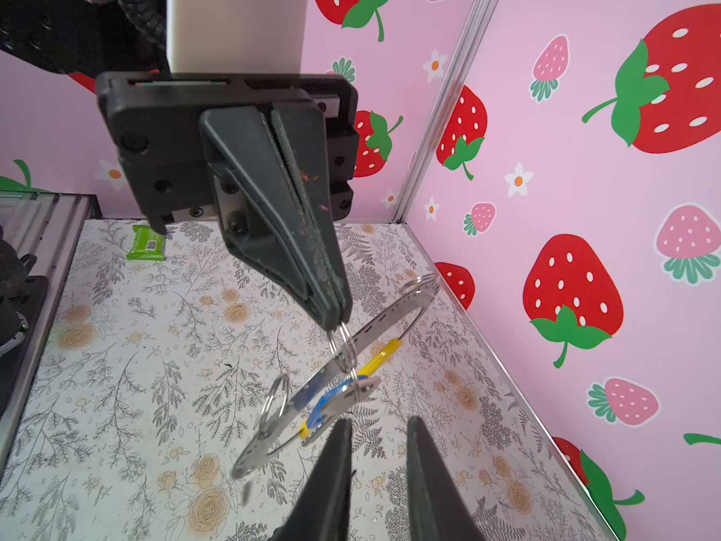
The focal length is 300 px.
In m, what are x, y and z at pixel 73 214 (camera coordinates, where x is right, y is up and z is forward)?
(-0.534, 0.099, 0.599)

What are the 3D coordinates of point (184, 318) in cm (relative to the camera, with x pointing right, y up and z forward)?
(-28.2, -7.2, 51.2)

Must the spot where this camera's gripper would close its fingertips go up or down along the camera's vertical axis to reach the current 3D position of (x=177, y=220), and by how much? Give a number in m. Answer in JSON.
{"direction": "up", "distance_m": 0.072}

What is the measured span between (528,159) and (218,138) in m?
0.626

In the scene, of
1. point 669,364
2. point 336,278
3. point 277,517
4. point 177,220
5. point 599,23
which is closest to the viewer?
point 336,278

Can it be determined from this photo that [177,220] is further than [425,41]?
No

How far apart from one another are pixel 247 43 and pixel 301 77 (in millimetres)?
25

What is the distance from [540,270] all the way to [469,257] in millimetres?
182

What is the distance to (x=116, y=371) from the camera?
432mm

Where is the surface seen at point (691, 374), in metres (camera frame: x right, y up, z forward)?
(0.448, -0.131, 0.384)

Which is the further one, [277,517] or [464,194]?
[464,194]

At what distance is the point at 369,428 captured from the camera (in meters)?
0.465

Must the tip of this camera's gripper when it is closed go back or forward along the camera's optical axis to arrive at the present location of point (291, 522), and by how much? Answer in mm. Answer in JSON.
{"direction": "back", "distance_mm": 34}

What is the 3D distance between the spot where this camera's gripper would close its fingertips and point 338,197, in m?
0.120

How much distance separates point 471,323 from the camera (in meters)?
0.692

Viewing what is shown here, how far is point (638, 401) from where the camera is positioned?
0.437 metres

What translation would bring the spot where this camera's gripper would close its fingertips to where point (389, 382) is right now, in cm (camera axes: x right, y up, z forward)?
(4.7, -13.3, 43.4)

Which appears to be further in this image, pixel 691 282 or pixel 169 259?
pixel 169 259

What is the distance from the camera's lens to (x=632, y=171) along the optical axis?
16.92 inches

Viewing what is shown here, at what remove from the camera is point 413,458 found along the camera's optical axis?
77 millimetres

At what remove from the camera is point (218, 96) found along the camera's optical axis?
0.114m

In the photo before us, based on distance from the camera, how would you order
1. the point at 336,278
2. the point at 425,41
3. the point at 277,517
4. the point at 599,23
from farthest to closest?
the point at 425,41, the point at 599,23, the point at 277,517, the point at 336,278

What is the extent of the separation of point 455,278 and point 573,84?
438mm

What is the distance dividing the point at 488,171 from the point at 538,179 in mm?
124

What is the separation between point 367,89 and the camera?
67.5cm

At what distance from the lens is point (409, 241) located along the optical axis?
853mm

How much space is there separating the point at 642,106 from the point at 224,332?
0.718 m
